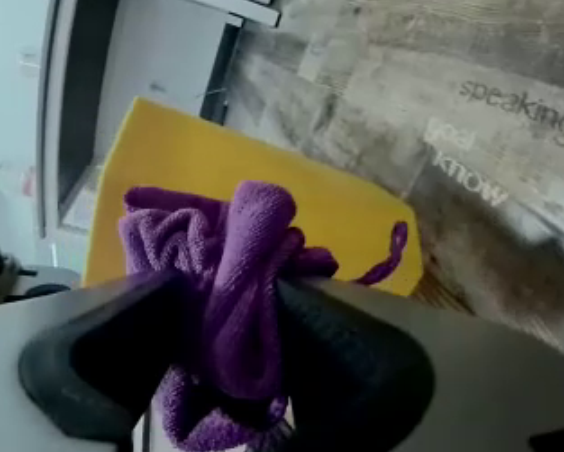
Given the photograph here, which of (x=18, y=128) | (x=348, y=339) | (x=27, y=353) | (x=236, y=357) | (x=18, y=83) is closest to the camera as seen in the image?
(x=27, y=353)

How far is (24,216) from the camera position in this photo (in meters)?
1.829

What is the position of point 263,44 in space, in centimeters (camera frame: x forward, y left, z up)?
(83.8, 4.5, 65.2)

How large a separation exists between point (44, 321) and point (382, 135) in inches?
14.56

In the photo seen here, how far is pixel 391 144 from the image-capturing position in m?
0.325

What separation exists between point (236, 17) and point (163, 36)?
0.450m

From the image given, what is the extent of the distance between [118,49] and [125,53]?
48 millimetres

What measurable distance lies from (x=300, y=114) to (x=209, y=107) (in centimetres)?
117.6

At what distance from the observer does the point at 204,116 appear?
1.536 m

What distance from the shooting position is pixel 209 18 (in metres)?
1.176

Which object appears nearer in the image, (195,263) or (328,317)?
(328,317)

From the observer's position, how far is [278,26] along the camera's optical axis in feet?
2.360

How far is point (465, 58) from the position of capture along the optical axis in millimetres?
225

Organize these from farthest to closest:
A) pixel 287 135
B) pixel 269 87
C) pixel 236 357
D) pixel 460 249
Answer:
pixel 269 87
pixel 287 135
pixel 460 249
pixel 236 357

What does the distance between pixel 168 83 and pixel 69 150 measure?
721mm

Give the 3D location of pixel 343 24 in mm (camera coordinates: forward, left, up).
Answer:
(413, -131, 359)

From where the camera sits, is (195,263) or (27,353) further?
(195,263)

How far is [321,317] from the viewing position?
8.2 cm

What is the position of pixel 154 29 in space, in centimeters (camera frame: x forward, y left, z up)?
(110.9, 68.9, 105.5)

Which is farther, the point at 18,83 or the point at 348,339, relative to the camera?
the point at 18,83

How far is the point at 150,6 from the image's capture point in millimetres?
1014

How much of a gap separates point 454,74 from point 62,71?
40.65 inches

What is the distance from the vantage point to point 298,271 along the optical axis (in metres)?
0.109
